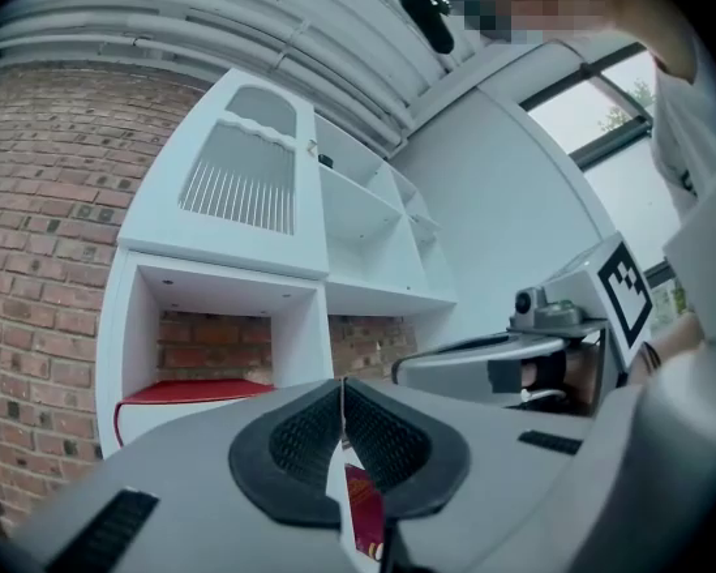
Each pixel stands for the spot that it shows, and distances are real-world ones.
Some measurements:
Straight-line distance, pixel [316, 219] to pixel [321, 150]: 53.5 cm.
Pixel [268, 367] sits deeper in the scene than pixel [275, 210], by 19.1 cm.
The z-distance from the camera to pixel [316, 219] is 34.4 cm.
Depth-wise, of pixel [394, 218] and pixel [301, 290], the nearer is pixel [301, 290].
